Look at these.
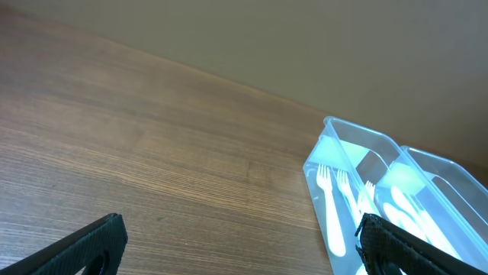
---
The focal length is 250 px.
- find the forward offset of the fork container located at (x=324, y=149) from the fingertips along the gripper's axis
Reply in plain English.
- I'd say 267 millimetres.
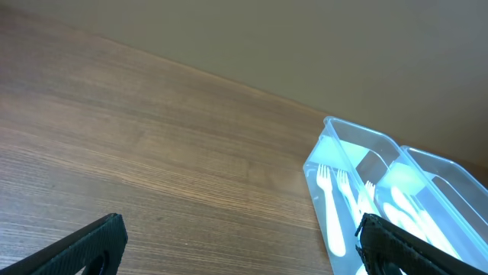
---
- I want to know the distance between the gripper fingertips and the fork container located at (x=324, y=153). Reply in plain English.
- Roughly 320 millimetres.
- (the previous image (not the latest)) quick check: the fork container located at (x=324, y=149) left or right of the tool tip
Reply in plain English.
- Right, judging by the image.
